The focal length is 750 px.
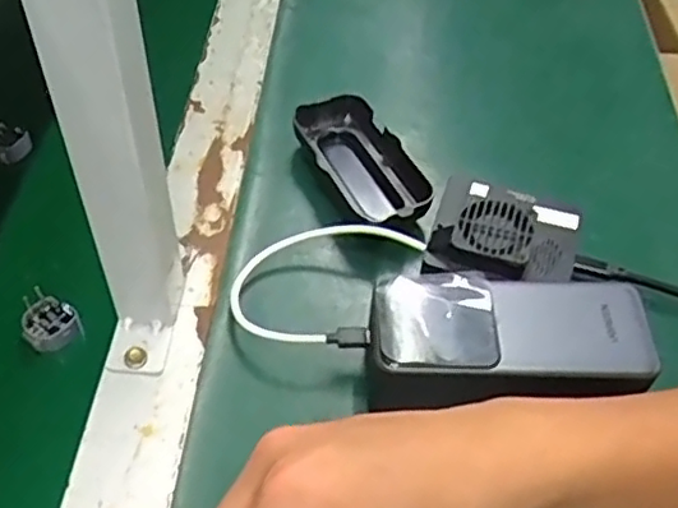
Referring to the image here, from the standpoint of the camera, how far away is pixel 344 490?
246 mm

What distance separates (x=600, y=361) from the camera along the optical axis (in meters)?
0.342

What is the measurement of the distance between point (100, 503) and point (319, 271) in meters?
0.170

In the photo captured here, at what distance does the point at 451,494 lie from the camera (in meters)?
0.258

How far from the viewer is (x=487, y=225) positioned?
0.396 meters

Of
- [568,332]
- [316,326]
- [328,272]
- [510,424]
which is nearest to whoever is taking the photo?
[510,424]

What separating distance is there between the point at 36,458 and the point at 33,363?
51 mm

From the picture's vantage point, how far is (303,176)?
0.477 m

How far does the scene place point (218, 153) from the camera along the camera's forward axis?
1.576 feet

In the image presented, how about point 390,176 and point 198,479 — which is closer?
point 198,479

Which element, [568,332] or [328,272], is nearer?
[568,332]

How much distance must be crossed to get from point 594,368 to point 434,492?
12.1cm

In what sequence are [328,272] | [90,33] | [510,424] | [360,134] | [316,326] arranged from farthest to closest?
1. [360,134]
2. [328,272]
3. [316,326]
4. [510,424]
5. [90,33]

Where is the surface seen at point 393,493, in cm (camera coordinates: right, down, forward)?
(1.8, 8.0, 25.1)

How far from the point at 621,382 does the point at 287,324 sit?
0.534 feet

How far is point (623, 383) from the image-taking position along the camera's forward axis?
0.338 meters

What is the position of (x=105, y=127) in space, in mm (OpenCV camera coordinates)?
(-92, -50, 291)

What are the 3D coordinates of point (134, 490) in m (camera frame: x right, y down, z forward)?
(-0.094, 0.109, 0.343)

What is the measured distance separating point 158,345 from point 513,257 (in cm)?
18.9

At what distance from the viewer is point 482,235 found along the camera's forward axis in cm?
39.4

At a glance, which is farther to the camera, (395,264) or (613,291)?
(395,264)

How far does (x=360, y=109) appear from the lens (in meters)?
0.485

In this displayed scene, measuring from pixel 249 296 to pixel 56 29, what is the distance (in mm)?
188
